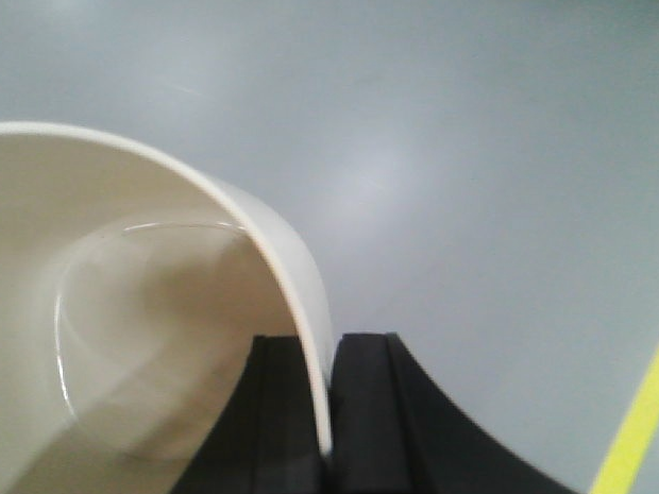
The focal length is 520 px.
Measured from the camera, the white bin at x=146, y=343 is 7 in away.
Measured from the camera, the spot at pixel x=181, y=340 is 7 in away.
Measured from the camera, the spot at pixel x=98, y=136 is 5 in away.
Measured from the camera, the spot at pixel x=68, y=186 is 6 in away.
